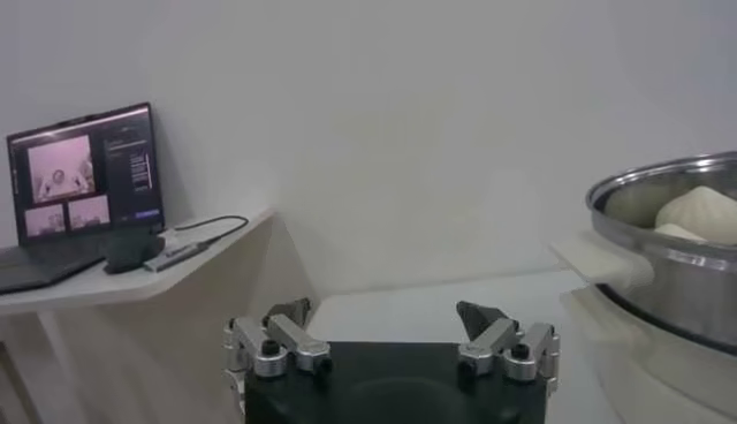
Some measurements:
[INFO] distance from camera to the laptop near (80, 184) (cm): 79.9
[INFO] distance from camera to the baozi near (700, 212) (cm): 37.7
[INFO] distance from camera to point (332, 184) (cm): 74.5
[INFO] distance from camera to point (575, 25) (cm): 61.0
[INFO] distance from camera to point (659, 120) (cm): 61.3
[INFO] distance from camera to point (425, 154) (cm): 69.9
